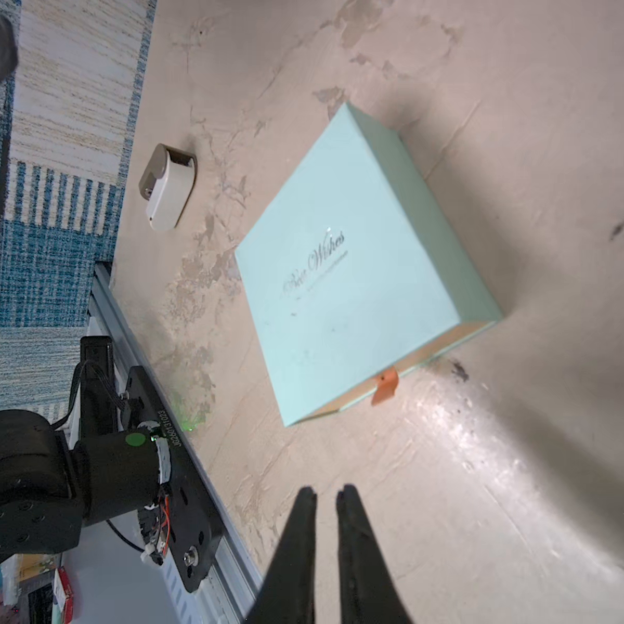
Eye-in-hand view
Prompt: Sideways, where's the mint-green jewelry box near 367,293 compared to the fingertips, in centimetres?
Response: 1.4 cm to the right

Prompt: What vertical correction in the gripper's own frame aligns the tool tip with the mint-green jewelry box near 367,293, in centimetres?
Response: 3.8 cm up

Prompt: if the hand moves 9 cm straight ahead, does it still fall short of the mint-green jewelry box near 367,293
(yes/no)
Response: no

